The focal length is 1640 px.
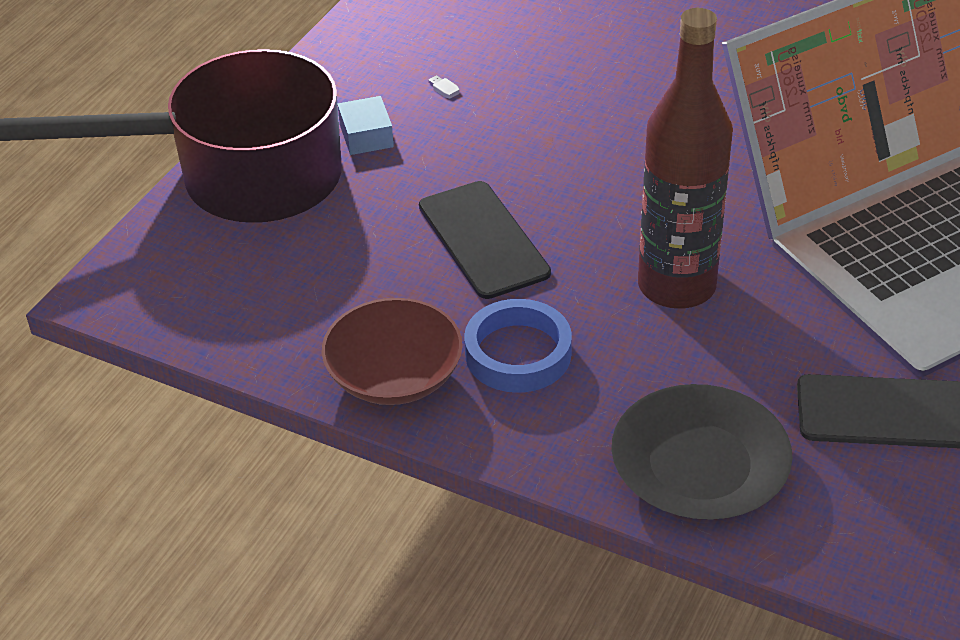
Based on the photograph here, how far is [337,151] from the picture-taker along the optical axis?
1.68 metres

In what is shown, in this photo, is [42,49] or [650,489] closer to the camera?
[650,489]

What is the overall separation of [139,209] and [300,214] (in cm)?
16.7

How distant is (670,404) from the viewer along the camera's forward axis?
1446 millimetres

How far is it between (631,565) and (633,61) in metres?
0.78

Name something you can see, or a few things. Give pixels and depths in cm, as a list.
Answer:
- bowl (392,350): 151.6 cm
- block (365,125): 172.4 cm

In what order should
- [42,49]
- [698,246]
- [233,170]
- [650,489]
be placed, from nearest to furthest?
[650,489] < [698,246] < [233,170] < [42,49]

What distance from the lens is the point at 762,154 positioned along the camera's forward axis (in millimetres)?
1584

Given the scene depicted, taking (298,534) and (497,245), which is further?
(298,534)

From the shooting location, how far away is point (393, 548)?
2.32m

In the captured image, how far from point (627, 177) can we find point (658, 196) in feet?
0.75

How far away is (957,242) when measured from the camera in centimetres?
159.3

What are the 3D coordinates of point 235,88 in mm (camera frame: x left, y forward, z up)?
(259, 1735, 246)

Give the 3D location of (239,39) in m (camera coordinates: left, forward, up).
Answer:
(0.477, 3.241, 0.556)

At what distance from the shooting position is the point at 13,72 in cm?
317.8

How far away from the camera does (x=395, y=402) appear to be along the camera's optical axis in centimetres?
143.8

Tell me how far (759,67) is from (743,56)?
2.1cm

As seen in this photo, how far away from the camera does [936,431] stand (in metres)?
1.42
